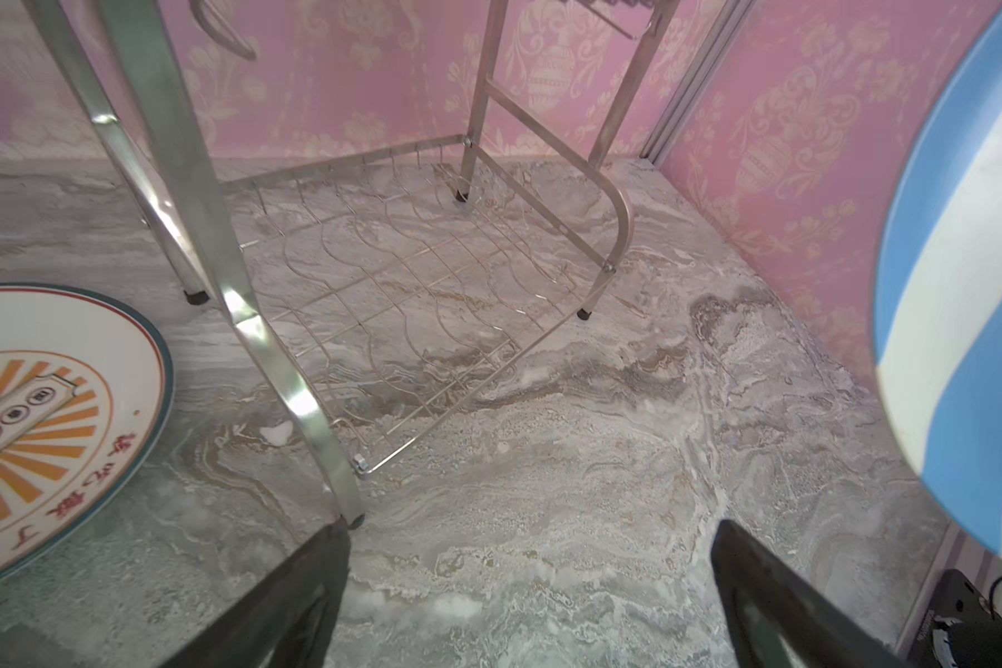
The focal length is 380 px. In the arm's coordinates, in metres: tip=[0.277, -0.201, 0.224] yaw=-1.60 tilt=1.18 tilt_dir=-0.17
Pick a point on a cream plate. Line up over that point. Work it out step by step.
Cream plate: at (87, 374)
Going straight down, the gripper lands at: (425, 612)
Error right in the picture ≈ -0.257 m
Error up in the picture ≈ 0.122 m
Picture right, in the arm's axes = (cos(yaw), sin(yaw)) = (cos(-1.60), sin(-1.60)) = (-0.029, -1.000)
Picture up, in the arm's axes = (-sin(yaw), cos(yaw)) = (1.000, -0.029)
Move = error right × picture right + error up × picture up = -0.257 × (-0.029, -1.000) + 0.122 × (1.000, -0.029) = (0.129, 0.253) m
Target = tip + move = (0.277, -0.201) + (0.129, 0.253) = (0.406, 0.052) m
Distance to move = √(0.129² + 0.253²) = 0.284 m
Lined up before moving (within 0.02 m)? 0.284 ≥ 0.02, so no
